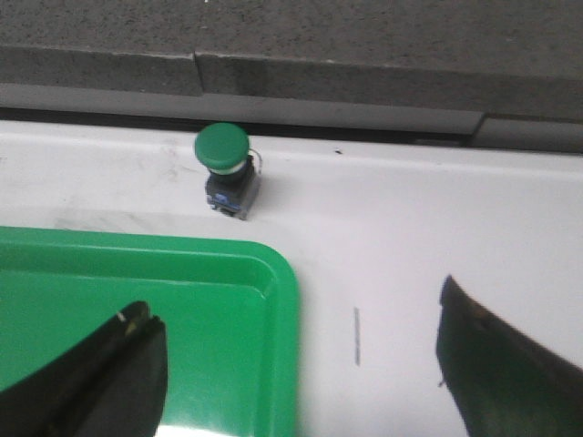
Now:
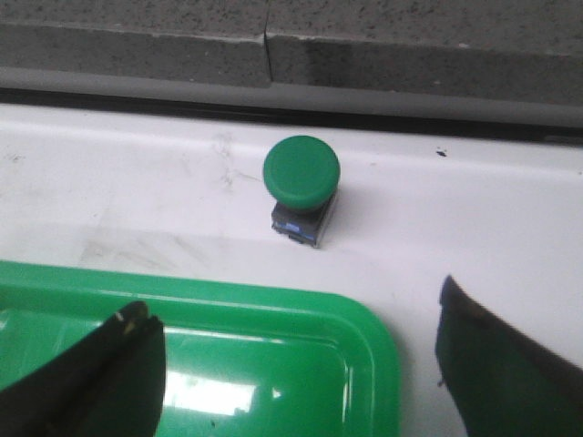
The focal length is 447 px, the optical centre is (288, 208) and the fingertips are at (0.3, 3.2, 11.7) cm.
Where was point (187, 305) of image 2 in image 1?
[139, 254]
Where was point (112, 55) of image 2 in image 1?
[82, 71]
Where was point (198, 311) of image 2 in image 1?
[148, 260]
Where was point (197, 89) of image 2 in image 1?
[149, 104]
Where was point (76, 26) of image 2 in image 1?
[56, 48]
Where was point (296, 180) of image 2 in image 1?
[218, 150]
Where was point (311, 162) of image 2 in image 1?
[229, 139]
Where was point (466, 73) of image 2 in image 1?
[337, 82]
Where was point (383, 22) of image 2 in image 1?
[276, 46]
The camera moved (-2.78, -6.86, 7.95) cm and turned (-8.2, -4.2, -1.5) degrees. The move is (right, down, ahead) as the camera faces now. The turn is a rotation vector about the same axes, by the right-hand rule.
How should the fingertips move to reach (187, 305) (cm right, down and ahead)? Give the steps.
Same point in image 1: (139, 254)
Lens distortion: small
Corrected for the turn = (139, 254) rotated by (8.2, 4.2, 1.5) degrees = (175, 186)
Disparity in y = 186 - 305 = -119 px
Pixels from centre = 186 - 208 = -22 px
Depth = (focal length * move down - pixels from centre * move ahead) / disparity = (447 * (-6.86) - (-22) * 7.95) / (-119) = (-3066.42 - (-174.9)) / (-119) = -2891.52 / (-119) = 24.3 cm
Right of the camera = (x - centre x) * depth / focal length = (187 - 288) * 24.3 / 447 = -5.5 cm
Down from the camera = (y - centre y) * depth / focal length = (305 - 208) * 24.3 / 447 = 5.3 cm
Offset = (right, down, depth) - fingertips = (-5.5, 5.3, 24.3) - (0.3, 3.2, 11.7) = (-5.8, 2.1, 12.6) cm
Between the fingers? no
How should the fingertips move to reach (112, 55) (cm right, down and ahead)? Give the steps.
Same point in image 1: (82, 71)
Lens distortion: small
Corrected for the turn = (82, 71) rotated by (8.2, 4.2, 1.5) degrees = (115, -2)
Disparity in y = -2 - 55 = -57 px
Pixels from centre = -2 - 208 = -210 px
Depth = (focal length * move down - pixels from centre * move ahead) / disparity = (447 * (-6.86) - (-210) * 7.95) / (-57) = (-3066.42 - (-1669.5)) / (-57) = -1396.92 / (-57) = 24.5 cm
Right of the camera = (x - centre x) * depth / focal length = (112 - 288) * 24.5 / 447 = -9.6 cm
Down from the camera = (y - centre y) * depth / focal length = (55 - 208) * 24.5 / 447 = -8.4 cm
Offset = (right, down, depth) - fingertips = (-9.6, -8.4, 24.5) - (0.3, 3.2, 11.7) = (-9.9, -11.6, 12.8) cm
Between the fingers? no
